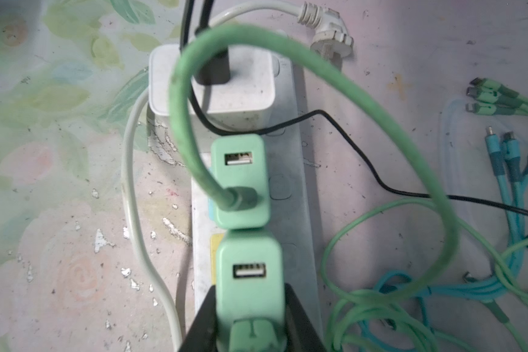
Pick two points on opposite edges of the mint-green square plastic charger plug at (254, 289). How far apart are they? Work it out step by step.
Physical size ≈ 2.5 cm
Endpoints: (216, 290), (284, 289)
Apparent size = √((284 - 216)² + (290 - 289)²) = 68 px
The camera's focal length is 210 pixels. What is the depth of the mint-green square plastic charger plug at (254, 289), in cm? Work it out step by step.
Depth = focal length × physical size / apparent size = 210 × 2.5 / 68 = 7.7 cm
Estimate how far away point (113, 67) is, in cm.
18.3
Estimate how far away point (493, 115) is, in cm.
17.9
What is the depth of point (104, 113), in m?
0.177
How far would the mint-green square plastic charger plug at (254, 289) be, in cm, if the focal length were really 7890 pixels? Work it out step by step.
Depth = focal length × physical size / apparent size = 7890 × 2.5 / 68 = 290.1 cm
